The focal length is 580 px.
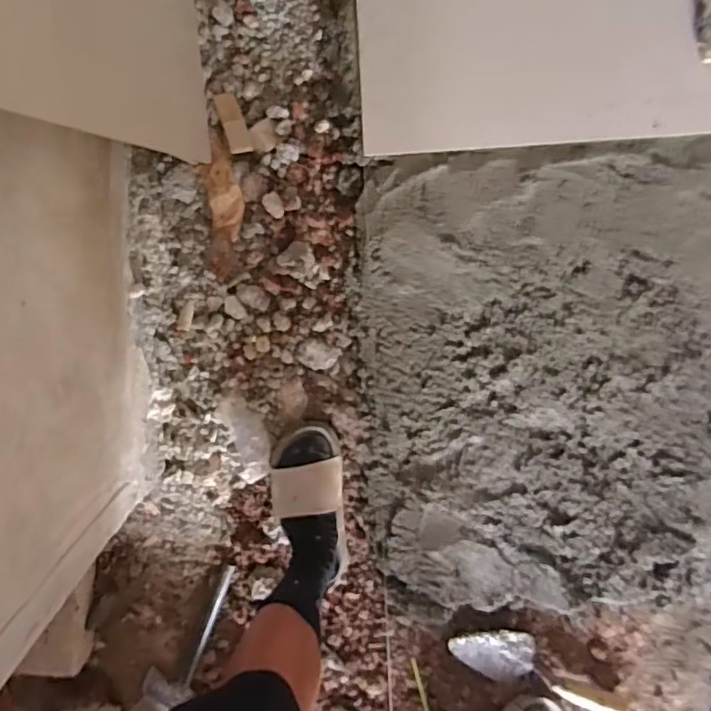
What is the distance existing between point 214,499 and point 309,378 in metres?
0.253

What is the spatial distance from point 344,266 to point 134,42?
1.627 feet

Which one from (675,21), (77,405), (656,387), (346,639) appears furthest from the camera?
(346,639)

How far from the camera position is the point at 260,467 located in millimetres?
927

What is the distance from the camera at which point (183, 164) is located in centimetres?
83.0

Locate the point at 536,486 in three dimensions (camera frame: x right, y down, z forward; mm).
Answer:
(270, 193, 933)

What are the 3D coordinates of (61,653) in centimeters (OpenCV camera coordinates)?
(-47.0, 46.6, 93.6)

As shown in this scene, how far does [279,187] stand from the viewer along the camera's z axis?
84.5 centimetres

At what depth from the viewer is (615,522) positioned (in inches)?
37.20

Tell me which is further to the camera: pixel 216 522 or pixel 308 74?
pixel 216 522

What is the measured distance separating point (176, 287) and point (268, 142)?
0.261 metres

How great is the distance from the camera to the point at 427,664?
1034 mm

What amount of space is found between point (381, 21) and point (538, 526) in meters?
0.787

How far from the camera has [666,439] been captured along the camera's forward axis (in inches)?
36.60

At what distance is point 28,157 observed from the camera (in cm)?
50.8

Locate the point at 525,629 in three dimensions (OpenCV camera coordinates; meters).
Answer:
(0.269, 0.436, 1.019)

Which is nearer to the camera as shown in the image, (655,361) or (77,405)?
(77,405)

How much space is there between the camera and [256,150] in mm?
824

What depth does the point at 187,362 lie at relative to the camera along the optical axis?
0.896m

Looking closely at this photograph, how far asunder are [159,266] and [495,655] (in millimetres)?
812

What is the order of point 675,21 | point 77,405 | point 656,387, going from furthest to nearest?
point 656,387 > point 675,21 > point 77,405

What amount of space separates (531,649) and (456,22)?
98.0 cm

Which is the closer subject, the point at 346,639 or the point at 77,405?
the point at 77,405
